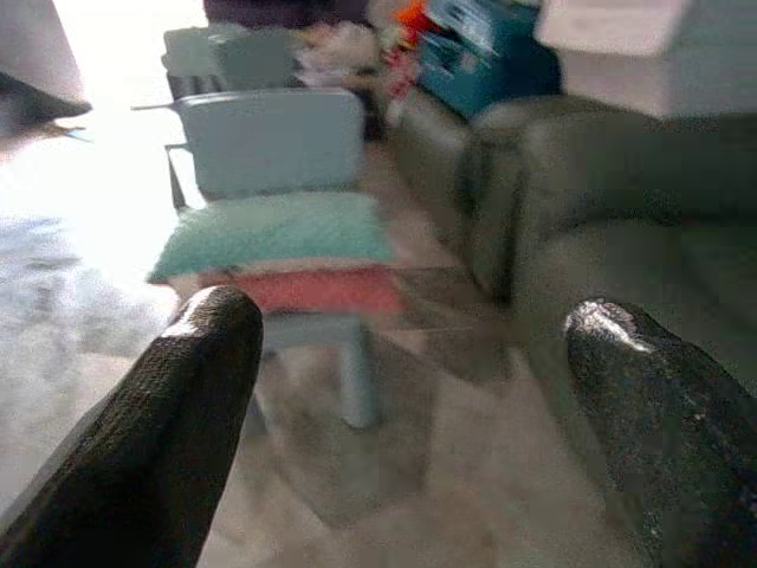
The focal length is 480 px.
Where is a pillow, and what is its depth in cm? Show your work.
Location: (311, 227)
Edges: (165, 242), (381, 225)
Apparent size = sqrt((381 - 165)^2 + (242 - 225)^2) = 217 px
True size ≈ 40.7 cm
Depth = focal length * true size / apparent size = 480 * 40.7 / 217 = 90.0 cm
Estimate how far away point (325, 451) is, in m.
1.055
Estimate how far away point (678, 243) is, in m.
0.868
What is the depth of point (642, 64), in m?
0.933
